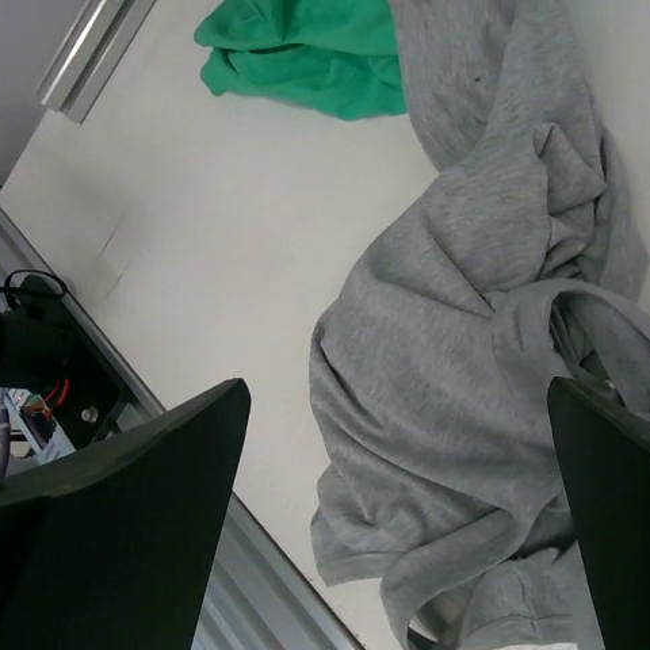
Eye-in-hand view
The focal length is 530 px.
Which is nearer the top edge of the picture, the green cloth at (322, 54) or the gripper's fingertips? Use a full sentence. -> The green cloth at (322, 54) is closer to the top edge than the gripper's fingertips.
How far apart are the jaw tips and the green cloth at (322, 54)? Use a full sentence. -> The distance from the fingertips to the green cloth is 13.2in.
